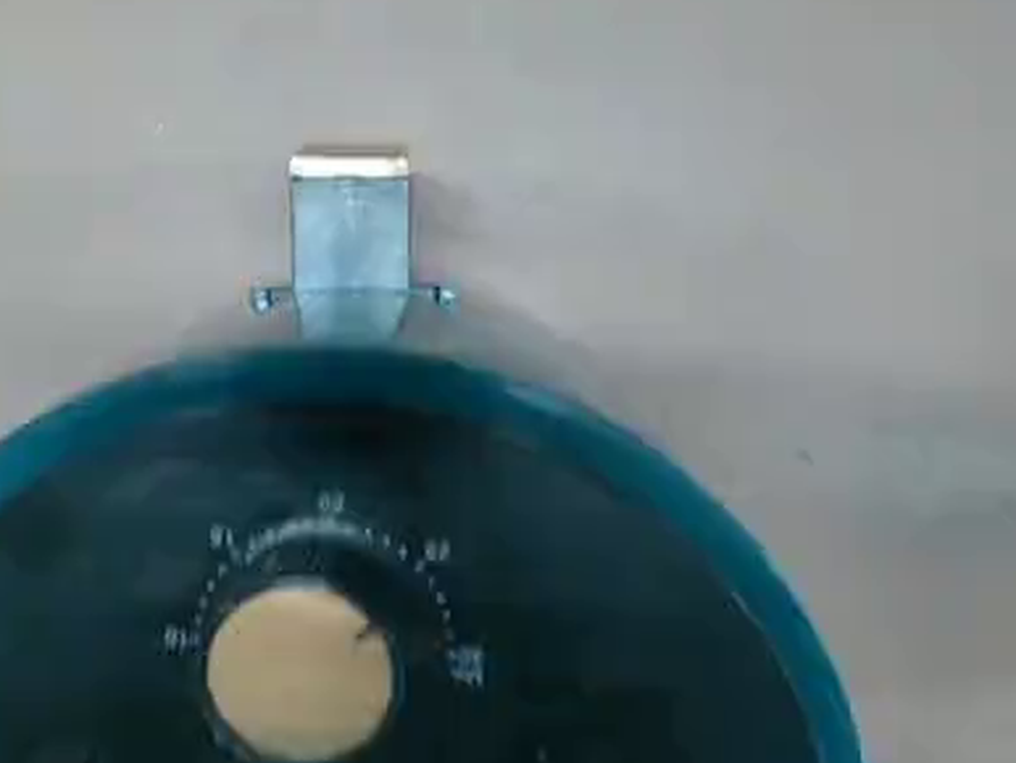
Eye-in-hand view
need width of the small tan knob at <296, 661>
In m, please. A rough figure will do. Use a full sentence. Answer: From the image, the width of the small tan knob at <296, 661> is estimated at 0.03 m.
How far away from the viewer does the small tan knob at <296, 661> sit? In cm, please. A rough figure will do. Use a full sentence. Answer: In camera coordinates, the small tan knob at <296, 661> has a depth of 16 cm.
